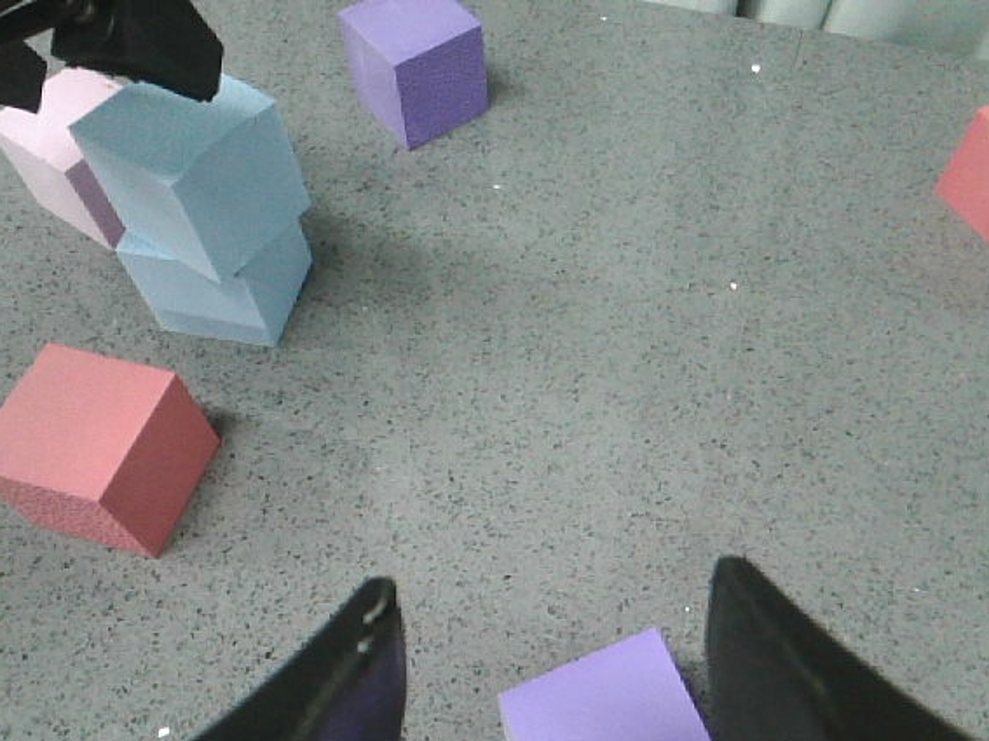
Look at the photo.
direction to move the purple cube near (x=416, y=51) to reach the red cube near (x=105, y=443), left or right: left
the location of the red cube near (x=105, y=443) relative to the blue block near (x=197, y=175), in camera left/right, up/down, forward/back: 3.7 cm left, 10.6 cm down and 0.2 cm forward
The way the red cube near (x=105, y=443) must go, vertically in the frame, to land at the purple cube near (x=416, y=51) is up.
